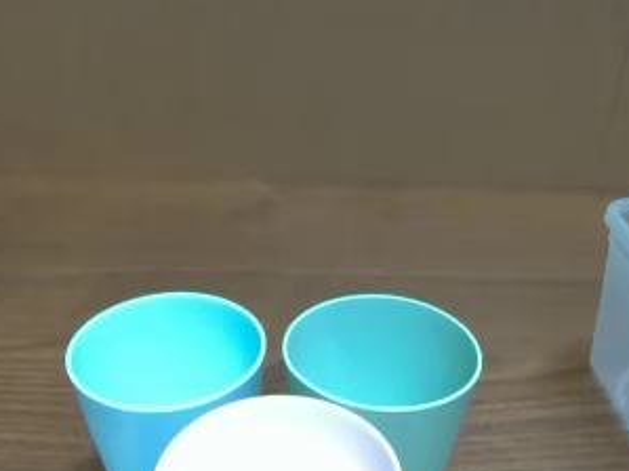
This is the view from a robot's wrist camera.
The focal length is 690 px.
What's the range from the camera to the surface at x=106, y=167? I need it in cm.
About 62.0cm
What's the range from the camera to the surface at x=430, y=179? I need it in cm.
About 61.6cm
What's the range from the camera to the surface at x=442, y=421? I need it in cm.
About 24.6cm
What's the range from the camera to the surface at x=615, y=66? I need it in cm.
About 56.3cm
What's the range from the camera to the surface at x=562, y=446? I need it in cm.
About 33.4cm
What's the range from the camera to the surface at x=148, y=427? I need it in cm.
About 23.8cm
